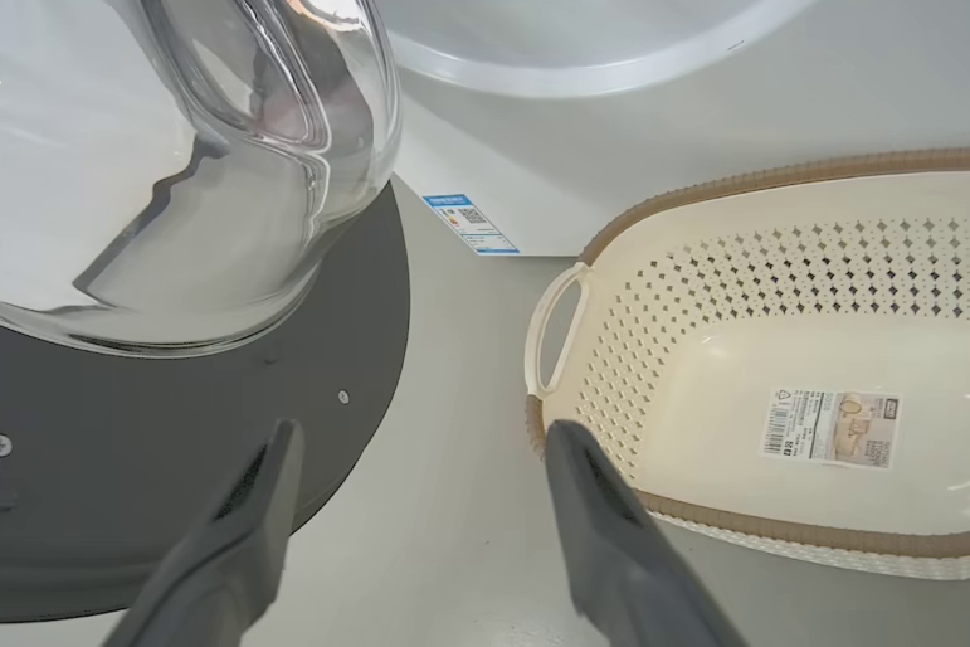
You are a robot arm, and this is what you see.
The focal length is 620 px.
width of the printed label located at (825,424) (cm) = 5
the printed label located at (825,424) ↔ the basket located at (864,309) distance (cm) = 9
